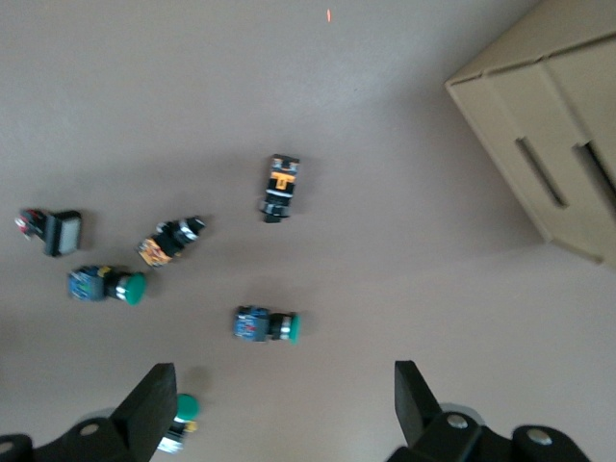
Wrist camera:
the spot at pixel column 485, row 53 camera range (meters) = 0.38
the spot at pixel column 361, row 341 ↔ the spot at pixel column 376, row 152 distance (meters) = 0.25
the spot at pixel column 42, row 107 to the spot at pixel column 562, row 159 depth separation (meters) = 0.09
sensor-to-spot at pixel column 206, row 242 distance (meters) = 0.45
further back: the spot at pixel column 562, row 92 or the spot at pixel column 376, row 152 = spot at pixel column 376, row 152
